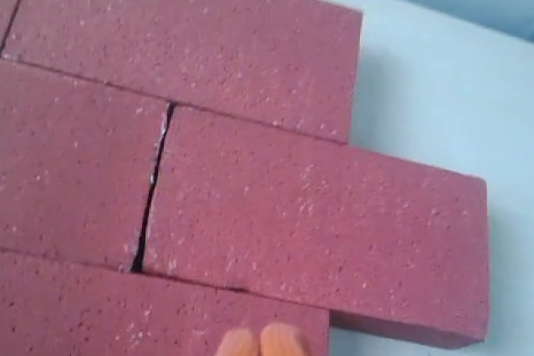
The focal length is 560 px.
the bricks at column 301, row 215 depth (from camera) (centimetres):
37.4
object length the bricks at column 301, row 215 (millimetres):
234
